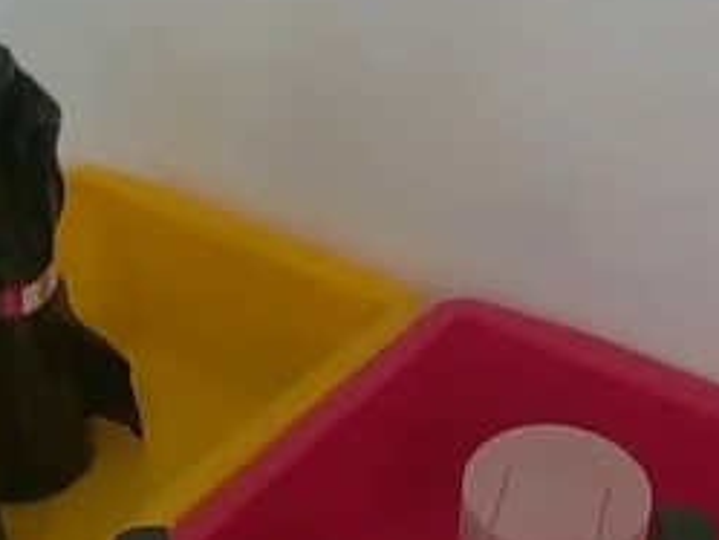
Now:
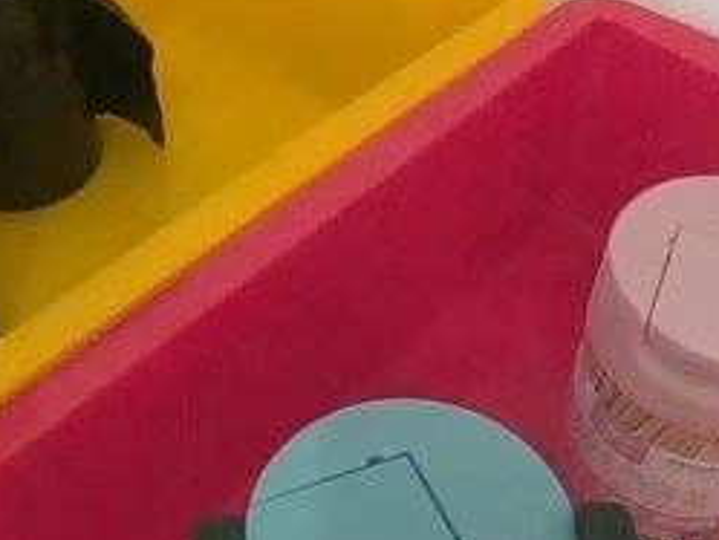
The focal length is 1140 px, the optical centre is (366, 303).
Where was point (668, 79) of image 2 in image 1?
[514, 354]
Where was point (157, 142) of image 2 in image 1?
[137, 436]
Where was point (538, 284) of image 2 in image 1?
[442, 518]
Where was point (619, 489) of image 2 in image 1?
out of view
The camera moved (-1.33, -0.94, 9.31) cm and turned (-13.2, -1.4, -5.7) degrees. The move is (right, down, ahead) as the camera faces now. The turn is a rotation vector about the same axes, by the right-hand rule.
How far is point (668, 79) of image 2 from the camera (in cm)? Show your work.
Match in image 1: (514, 354)
Lens distortion: small
Without the rotation = (514, 354) rotated by (13.2, 1.4, 5.7) degrees = (552, 105)
Parallax in x = 552 − 668 = -116 px
Pixels from centre = 552 − 366 = 186 px
Depth = (focal length × move right − pixels from centre × move ahead) ÷ parallax = (1140 × (-1.33) − 186 × 9.31) ÷ (-116) = (-1516.2 − 1731.66) ÷ (-116) = -3247.86 ÷ (-116) = 28.0 cm
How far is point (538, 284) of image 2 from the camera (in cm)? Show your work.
Match in image 1: (442, 518)
Lens distortion: small
Without the rotation = (442, 518) rotated by (13.2, 1.4, 5.7) degrees = (460, 261)
Parallax in x = 460 − 538 = -78 px
Pixels from centre = 460 − 366 = 94 px
Depth = (focal length × move right − pixels from centre × move ahead) ÷ parallax = (1140 × (-1.33) − 94 × 9.31) ÷ (-78) = (-1516.2 − 875.14) ÷ (-78) = -2391.34 ÷ (-78) = 30.7 cm
